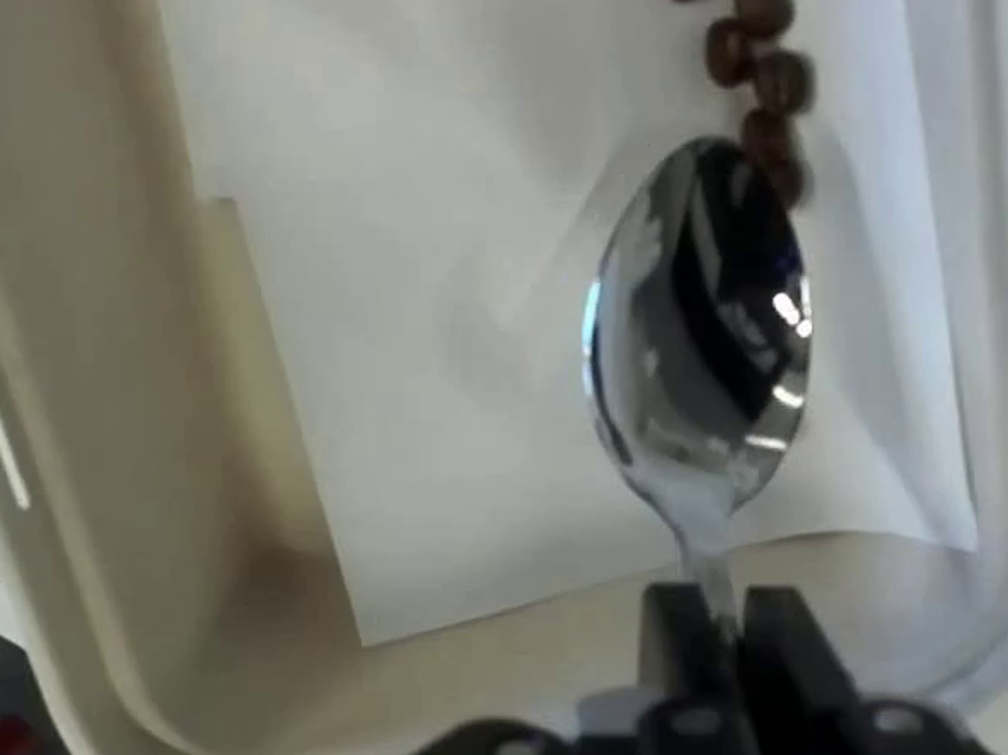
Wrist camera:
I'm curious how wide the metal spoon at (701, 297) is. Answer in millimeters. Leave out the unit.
32
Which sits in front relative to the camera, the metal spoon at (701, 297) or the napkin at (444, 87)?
metal spoon
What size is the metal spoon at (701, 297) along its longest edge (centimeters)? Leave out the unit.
5.7
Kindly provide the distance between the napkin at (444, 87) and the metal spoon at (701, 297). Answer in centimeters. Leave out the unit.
6.3
